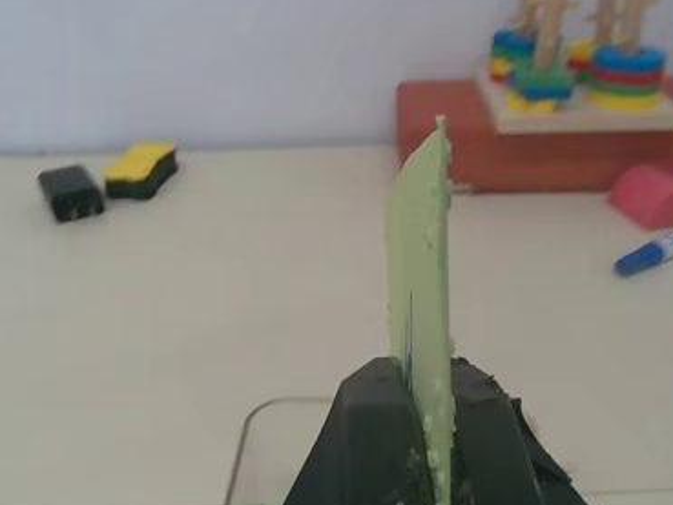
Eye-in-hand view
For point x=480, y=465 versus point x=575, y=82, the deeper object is point x=575, y=82.
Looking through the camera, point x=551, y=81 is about 50.3 centimetres away.
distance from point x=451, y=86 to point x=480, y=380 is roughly 54.5 centimetres
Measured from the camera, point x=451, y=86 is 59.7 centimetres away.
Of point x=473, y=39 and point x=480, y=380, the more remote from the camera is point x=473, y=39.
